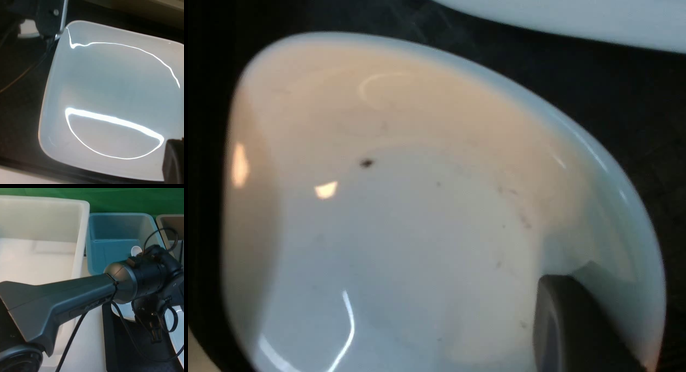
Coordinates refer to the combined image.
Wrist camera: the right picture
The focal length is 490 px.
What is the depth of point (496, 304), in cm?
14.1
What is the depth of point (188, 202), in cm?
16.1
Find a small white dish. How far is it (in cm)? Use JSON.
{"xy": [401, 237], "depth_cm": 14.6}
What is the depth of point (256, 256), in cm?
15.5
